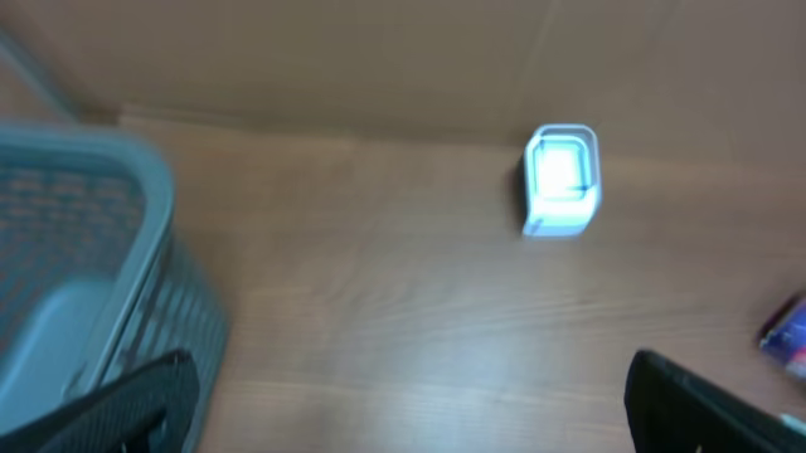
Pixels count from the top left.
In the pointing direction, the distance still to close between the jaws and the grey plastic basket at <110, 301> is 0.134m.
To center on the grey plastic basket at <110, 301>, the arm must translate left.
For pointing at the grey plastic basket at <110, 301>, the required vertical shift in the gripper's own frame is down.
